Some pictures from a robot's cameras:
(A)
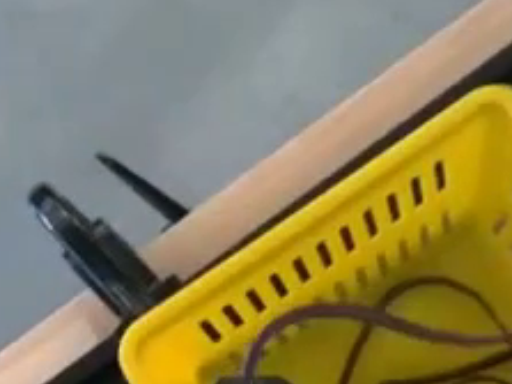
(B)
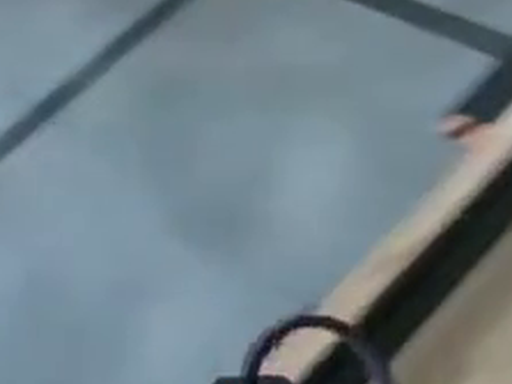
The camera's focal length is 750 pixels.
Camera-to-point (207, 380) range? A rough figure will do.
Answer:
1.3m.
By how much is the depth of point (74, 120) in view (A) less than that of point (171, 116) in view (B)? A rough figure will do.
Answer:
0.4m.
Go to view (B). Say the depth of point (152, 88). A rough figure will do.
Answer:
1.8m.
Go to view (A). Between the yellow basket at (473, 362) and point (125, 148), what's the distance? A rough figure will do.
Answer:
1.1m.
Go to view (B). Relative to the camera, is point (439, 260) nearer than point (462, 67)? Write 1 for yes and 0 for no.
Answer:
1
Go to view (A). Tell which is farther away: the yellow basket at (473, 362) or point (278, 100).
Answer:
Point (278, 100).
